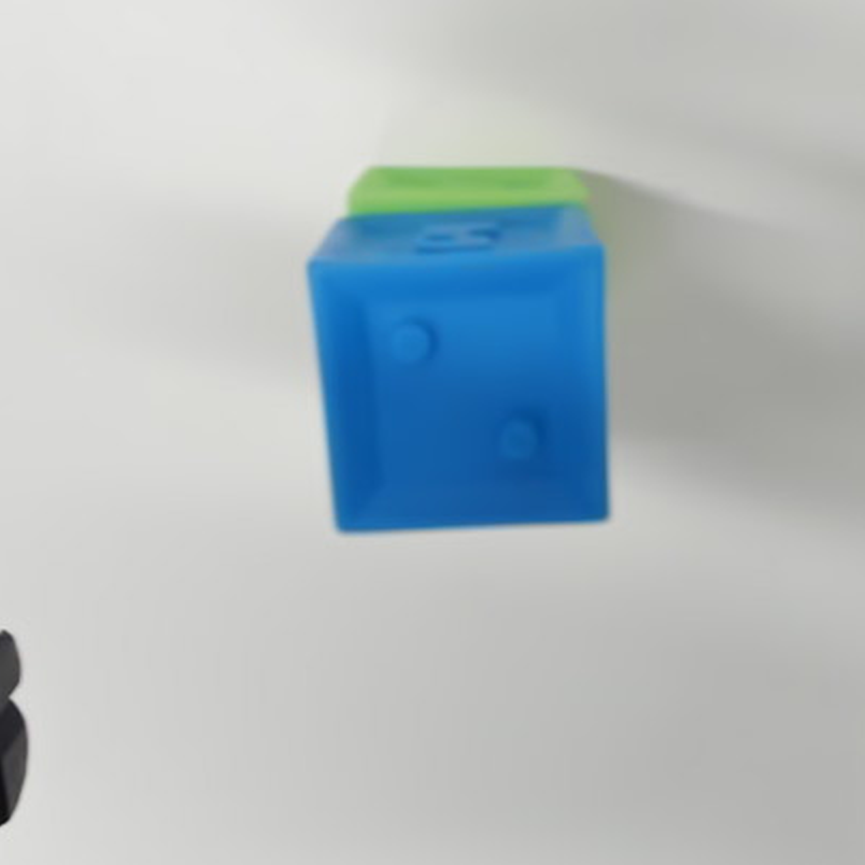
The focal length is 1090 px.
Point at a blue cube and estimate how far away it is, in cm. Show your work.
Position in the image: (457, 317)
Edges: (321, 374), (603, 361)
Apparent size = sqrt((603 - 321)**2 + (374 - 361)**2) = 282 px
Physical size ~ 5.2 cm
Distance from the camera = focal length * physical size / apparent size = 1090 * 5.2 / 282 = 20.1 cm
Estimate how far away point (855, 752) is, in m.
0.352
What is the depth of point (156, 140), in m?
0.297
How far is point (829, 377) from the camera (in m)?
0.315
